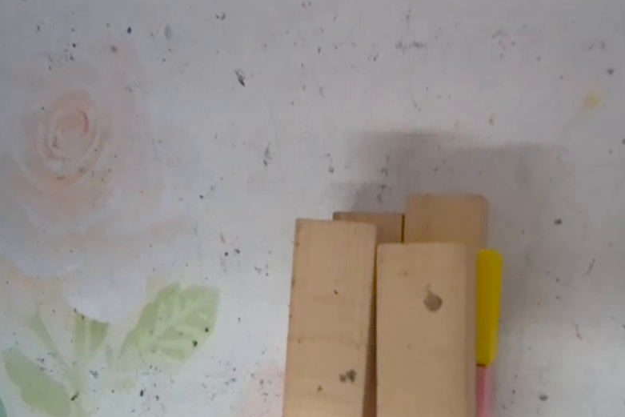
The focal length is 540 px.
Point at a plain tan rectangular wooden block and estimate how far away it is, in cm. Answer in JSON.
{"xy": [425, 274], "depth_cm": 14.0}
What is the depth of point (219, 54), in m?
0.209
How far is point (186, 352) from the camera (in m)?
0.216
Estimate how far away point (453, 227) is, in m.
0.166
